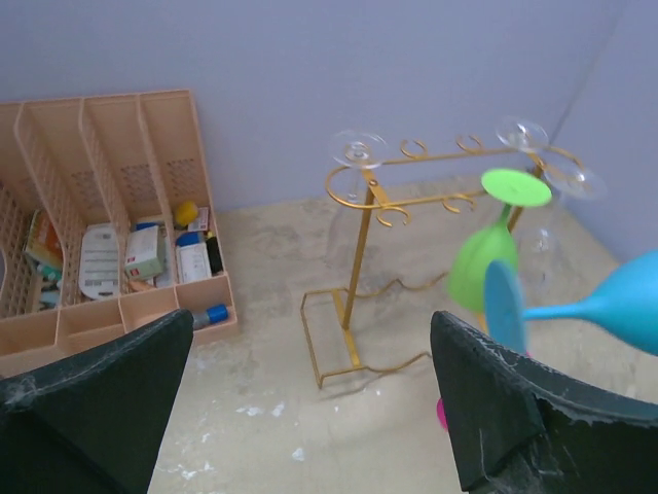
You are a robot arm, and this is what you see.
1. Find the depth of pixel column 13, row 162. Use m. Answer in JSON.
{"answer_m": 0.642}
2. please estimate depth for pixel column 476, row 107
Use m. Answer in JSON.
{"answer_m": 0.893}
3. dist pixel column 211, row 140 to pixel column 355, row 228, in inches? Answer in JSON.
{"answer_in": 13.4}
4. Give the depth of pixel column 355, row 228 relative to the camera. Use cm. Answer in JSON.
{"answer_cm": 86.4}
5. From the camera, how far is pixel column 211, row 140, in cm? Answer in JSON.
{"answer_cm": 75.3}
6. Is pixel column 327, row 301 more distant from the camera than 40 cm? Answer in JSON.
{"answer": true}
